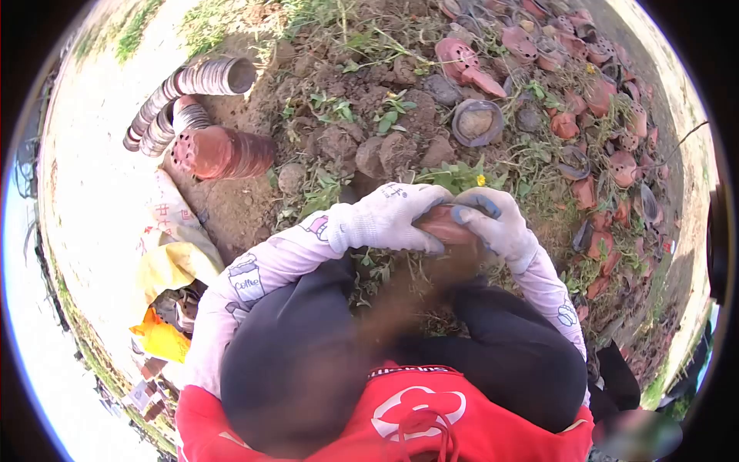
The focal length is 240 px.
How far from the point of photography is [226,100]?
478 millimetres

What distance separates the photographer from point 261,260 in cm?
25.8

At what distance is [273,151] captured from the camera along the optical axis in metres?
0.488

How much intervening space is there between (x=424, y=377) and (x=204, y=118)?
0.691 metres

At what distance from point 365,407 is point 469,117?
47.5cm

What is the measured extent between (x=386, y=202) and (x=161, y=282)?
548 mm

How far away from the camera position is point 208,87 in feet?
1.259

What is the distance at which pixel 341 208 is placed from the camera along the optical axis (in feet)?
0.879

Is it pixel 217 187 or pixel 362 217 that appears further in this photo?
pixel 217 187

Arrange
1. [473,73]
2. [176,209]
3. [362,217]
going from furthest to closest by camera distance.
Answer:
[176,209] → [473,73] → [362,217]

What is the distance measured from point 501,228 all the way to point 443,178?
0.418 feet

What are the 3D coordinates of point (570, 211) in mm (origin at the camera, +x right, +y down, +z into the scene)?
(579, -93, 473)

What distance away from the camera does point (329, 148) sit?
0.392 meters

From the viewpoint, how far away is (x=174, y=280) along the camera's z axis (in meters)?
0.409

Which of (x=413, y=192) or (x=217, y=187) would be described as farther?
(x=217, y=187)

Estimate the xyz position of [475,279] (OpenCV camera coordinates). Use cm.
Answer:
(23.1, 7.3, 45.6)

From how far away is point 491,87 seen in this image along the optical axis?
341 millimetres

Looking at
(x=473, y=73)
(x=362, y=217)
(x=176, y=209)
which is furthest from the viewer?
(x=176, y=209)

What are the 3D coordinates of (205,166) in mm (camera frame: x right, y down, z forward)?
(-256, -125, 298)

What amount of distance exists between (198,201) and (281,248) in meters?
0.514

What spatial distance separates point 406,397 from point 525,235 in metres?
0.230

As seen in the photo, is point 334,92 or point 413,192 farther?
point 334,92

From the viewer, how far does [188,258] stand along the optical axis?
0.463 meters
